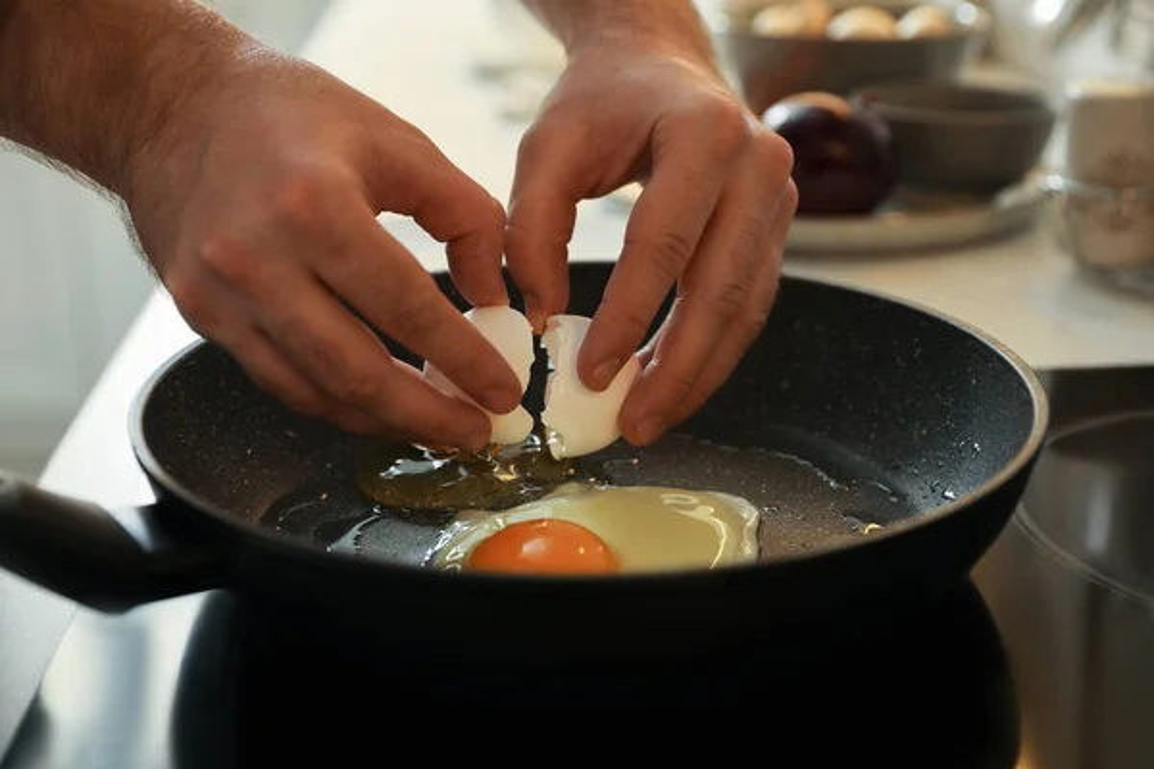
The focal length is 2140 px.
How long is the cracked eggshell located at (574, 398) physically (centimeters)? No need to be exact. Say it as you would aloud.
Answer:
five centimetres
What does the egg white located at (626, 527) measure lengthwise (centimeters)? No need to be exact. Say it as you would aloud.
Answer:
ten centimetres
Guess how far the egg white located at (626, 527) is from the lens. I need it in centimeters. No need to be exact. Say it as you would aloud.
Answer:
seventy-one centimetres
